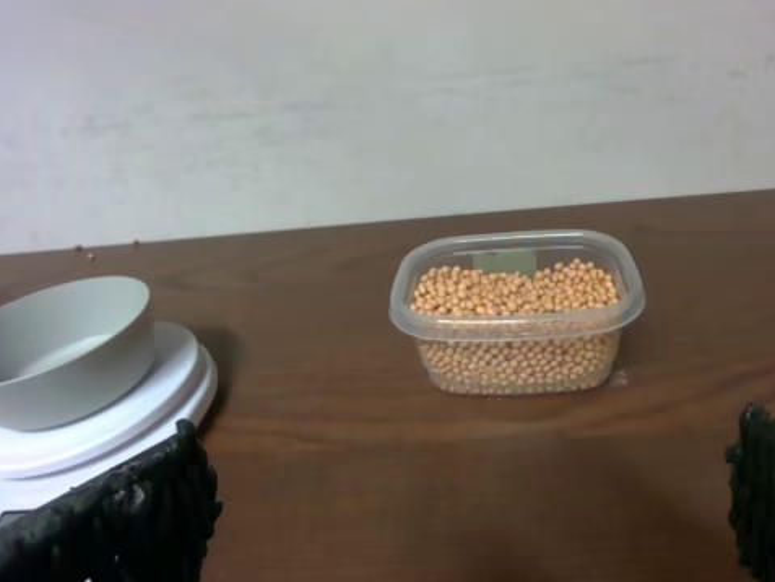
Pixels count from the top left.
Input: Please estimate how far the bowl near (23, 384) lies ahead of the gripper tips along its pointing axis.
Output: Roughly 15.9 centimeters ahead of the tips.
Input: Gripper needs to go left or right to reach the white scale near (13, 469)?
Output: My answer: left.
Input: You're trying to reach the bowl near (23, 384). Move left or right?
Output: That's left.
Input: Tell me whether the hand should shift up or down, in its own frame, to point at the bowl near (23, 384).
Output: Shift down.
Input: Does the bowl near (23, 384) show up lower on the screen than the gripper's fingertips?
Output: No.
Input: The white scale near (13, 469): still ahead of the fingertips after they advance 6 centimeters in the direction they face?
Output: Yes.
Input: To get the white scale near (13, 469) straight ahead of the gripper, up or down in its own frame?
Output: You'd move down.
